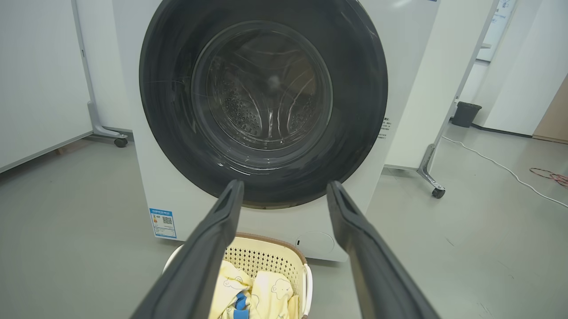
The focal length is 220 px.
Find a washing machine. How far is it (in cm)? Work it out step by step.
Location: (269, 81)
Edge pixels: (133, 130), (395, 130)
Apparent span = 395 − 133 = 262 px
Physical span ≈ 58.2 cm
Distance from the camera = focal length × physical span ÷ apparent span = 220 × 58.2 ÷ 262 = 48.9 cm
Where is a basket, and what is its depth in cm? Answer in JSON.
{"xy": [257, 253], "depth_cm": 56.4}
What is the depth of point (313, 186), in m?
0.492
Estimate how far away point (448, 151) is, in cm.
182.7
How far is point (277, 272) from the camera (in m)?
0.567
